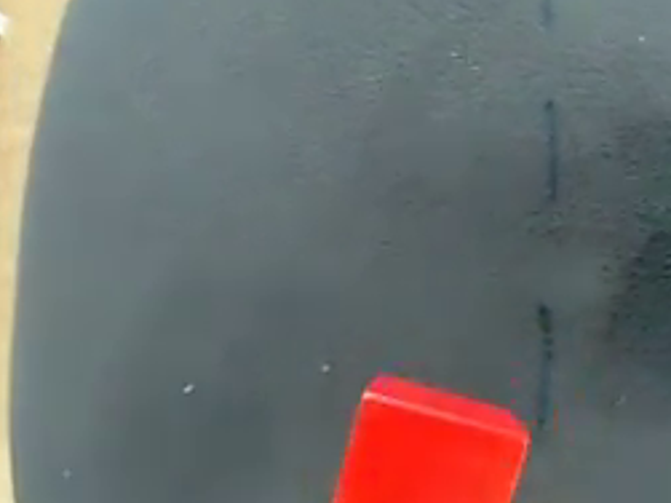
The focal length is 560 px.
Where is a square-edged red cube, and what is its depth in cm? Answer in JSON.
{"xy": [431, 464], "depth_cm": 9.3}
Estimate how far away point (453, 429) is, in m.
0.093
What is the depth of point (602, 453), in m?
0.175
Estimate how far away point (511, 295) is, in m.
0.181
